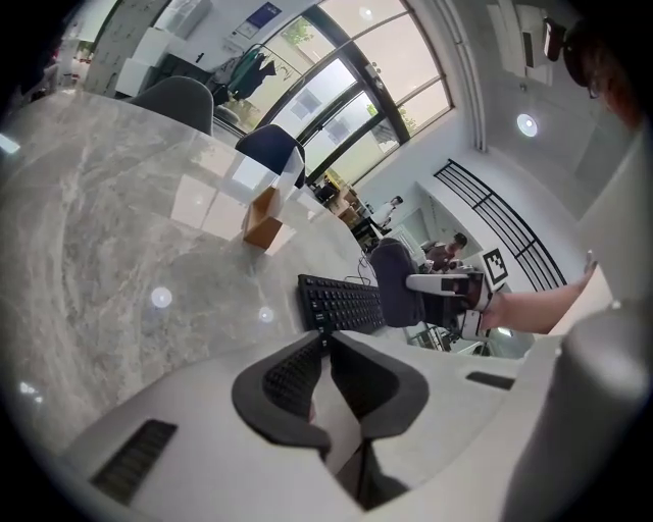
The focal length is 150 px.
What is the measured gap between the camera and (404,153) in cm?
309.9

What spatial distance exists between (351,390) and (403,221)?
19.013ft

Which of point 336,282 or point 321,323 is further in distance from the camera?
point 336,282

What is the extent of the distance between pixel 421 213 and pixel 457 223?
2.02m

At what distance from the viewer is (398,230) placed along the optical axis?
1.54m

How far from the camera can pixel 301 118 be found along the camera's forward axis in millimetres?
2366

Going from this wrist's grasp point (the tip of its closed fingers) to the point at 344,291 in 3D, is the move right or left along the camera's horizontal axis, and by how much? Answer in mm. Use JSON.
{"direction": "right", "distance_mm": 35}

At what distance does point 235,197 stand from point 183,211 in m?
0.11

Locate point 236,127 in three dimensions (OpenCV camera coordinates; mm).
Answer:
(-1637, -2404, 2130)

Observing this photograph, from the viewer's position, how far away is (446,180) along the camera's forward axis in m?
3.41

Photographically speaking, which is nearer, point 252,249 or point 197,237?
point 197,237

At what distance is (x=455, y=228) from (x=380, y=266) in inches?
202.02

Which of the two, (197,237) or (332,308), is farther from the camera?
(332,308)

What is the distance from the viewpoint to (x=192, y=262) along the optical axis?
141 millimetres

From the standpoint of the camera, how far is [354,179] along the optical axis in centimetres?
377.1

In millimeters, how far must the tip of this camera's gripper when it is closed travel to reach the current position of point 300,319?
120

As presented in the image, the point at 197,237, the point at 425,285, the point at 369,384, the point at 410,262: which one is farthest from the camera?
the point at 410,262

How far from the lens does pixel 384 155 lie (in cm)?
338.7

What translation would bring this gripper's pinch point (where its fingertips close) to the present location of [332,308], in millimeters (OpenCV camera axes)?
(5, 35, 143)

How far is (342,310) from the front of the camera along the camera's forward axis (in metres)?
0.27

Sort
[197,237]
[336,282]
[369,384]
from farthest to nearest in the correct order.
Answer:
[336,282]
[197,237]
[369,384]

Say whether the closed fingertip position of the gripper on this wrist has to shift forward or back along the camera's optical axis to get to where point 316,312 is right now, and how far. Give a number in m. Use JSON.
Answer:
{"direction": "forward", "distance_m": 0.113}

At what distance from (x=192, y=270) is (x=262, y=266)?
0.10 m

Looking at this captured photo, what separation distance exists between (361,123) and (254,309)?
398.3 centimetres

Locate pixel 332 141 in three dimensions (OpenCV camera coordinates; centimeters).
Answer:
(17.4, -251.6, 288.8)

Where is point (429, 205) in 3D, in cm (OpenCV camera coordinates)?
(364.4, -178.3, 460.8)

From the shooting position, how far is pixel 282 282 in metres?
0.23
